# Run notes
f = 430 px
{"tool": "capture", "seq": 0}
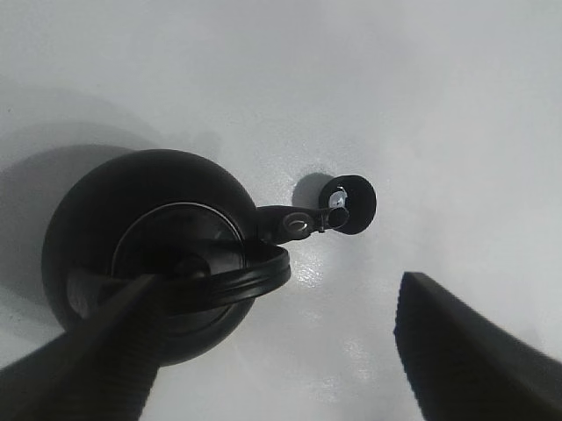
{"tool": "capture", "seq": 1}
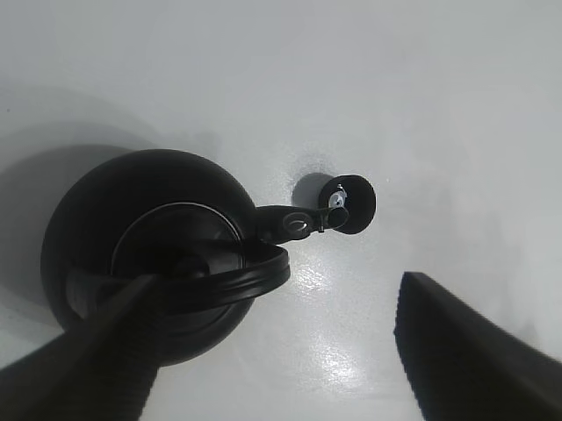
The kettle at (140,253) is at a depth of 21.8 cm.
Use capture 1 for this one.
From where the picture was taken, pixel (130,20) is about 30.5 cm away.
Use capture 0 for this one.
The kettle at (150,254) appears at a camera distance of 21.6 cm.
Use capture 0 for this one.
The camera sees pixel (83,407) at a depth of 7.3 cm.
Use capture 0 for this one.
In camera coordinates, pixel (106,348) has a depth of 8.3 cm.
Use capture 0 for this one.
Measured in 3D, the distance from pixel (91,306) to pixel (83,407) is 11.6 cm.
